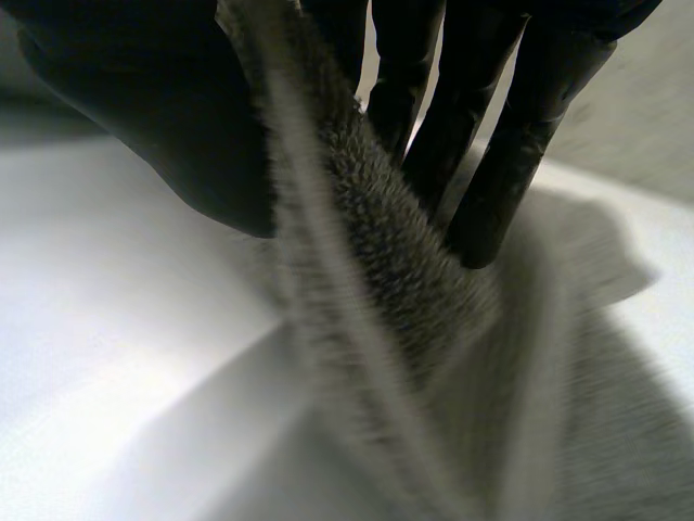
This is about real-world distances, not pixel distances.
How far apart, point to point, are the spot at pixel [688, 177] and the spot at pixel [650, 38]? Best guess: 17.9 centimeters.
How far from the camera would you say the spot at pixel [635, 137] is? Approximately 55.5 centimeters.
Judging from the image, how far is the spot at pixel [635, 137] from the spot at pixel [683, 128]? Around 4.9 centimeters, point to point.
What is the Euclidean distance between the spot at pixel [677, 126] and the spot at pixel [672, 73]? That's roughly 6.4 centimeters.
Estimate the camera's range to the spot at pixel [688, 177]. The camera is 54.1 centimeters from the spot at pixel [688, 177].
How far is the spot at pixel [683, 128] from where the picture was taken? 52.6 centimeters or so.
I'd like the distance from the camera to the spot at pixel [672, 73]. It's 51.4 centimeters away.
